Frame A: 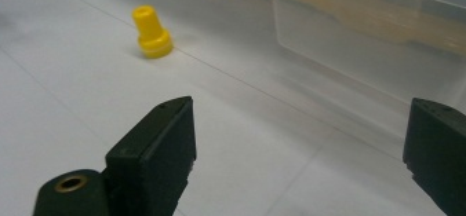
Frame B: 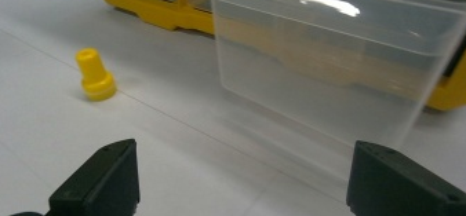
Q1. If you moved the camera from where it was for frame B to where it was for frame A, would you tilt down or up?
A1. down

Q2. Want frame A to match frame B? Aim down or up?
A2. up

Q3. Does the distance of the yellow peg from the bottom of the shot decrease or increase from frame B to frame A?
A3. increase

